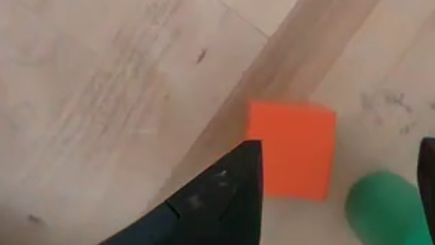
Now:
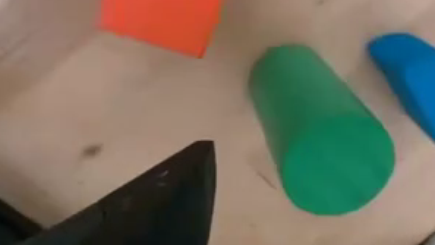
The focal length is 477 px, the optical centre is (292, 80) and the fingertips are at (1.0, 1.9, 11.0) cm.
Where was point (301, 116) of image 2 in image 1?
[401, 234]
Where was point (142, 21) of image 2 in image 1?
[276, 179]
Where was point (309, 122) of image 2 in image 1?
[407, 238]
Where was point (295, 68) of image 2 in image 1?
[385, 192]
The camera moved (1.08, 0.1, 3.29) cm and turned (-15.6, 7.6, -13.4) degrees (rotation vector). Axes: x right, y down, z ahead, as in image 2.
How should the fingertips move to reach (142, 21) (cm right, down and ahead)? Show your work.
Same point in image 1: (276, 179)
Lens distortion: small
Without the rotation = (276, 179) rotated by (15.6, -7.6, 13.4) degrees = (206, 35)
Shift in x = 206 - 142 = 64 px
Pixels from centre = 206 - 292 = -86 px
Depth = (focal length * move right - pixels from centre * move ahead) / shift = (477 * 1.08 - (-86) * 3.29) / 64 = (515.16 - (-282.94)) / 64 = 798.1 / 64 = 12.5 cm
Right of the camera = (x - centre x) * depth / focal length = (142 - 292) * 12.5 / 477 = -3.9 cm
Down from the camera = (y - centre y) * depth / focal length = (21 - 80) * 12.5 / 477 = -1.5 cm
Offset = (right, down, depth) - fingertips = (-3.9, -1.5, 12.5) - (1.0, 1.9, 11.0) = (-4.9, -3.4, 1.5) cm
Would the fingertips close on that exact spot? no
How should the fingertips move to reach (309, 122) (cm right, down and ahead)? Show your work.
Same point in image 1: (407, 238)
Lens distortion: small
Without the rotation = (407, 238) rotated by (15.6, -7.6, 13.4) degrees = (315, 115)
Shift in y = 115 - 122 = -7 px, too small to triangulate
Estimated depth ~ 11.9 cm
Right of the camera = (x - centre x) * depth / focal length = (309 - 292) * 11.9 / 477 = 0.4 cm
Down from the camera = (y - centre y) * depth / focal length = (122 - 80) * 11.9 / 477 = 1.0 cm
Offset = (right, down, depth) - fingertips = (0.4, 1.0, 11.9) - (1.0, 1.9, 11.0) = (-0.6, -0.9, 0.9) cm
Would the fingertips close on that exact spot? maybe
